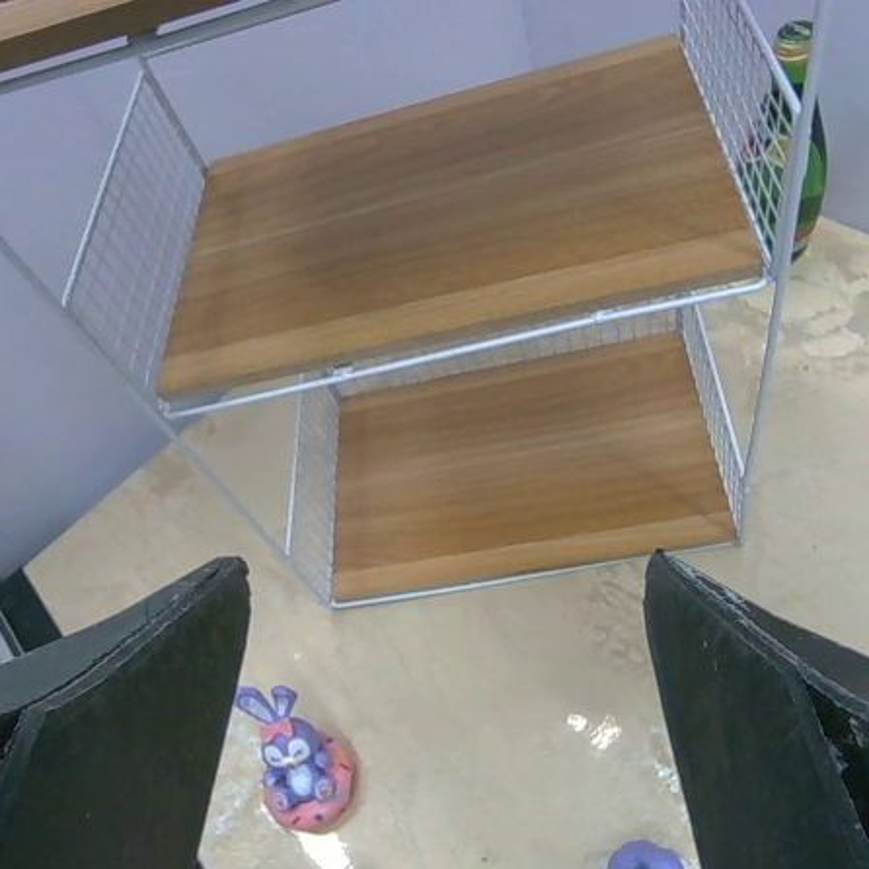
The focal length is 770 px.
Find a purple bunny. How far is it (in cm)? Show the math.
Pixel: (293, 755)
Edges: (271, 693), (309, 801)
Span in the image = sqrt((309 - 271)**2 + (801 - 693)**2) = 114 px
Actual span ~ 7.4 cm
Depth = focal length * actual span / span in the image = 770 * 7.4 / 114 = 50.0 cm
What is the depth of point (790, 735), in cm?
8.5
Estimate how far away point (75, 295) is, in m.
0.334
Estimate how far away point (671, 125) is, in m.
0.382
